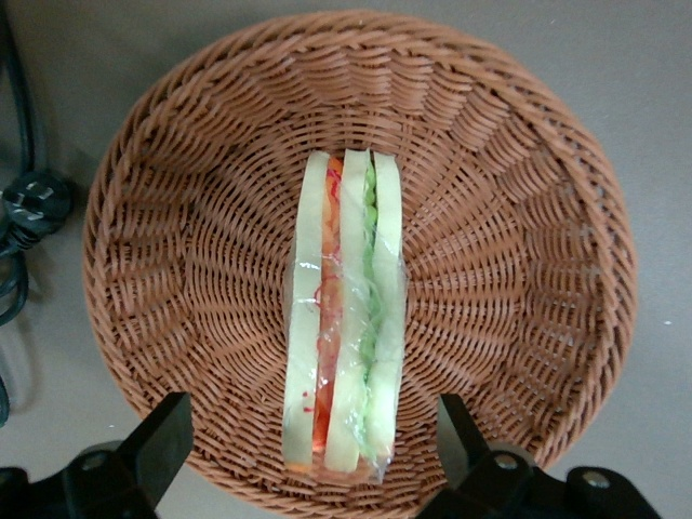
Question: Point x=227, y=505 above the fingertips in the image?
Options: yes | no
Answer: no

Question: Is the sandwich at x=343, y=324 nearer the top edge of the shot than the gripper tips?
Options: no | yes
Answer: yes

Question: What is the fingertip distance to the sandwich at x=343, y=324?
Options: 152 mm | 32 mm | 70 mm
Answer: 32 mm

